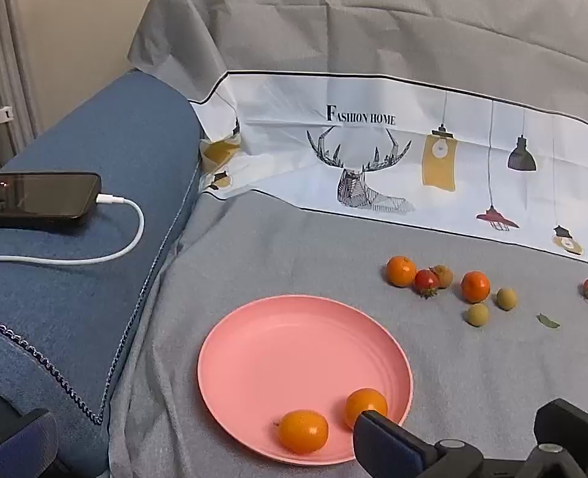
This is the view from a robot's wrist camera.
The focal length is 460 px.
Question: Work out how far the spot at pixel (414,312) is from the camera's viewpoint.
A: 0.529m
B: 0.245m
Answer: A

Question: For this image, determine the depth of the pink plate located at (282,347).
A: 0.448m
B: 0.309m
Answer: A

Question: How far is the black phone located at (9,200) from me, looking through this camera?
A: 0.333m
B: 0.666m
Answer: A

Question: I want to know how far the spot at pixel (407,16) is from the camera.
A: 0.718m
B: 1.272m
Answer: A

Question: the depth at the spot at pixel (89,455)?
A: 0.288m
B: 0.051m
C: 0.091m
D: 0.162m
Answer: A

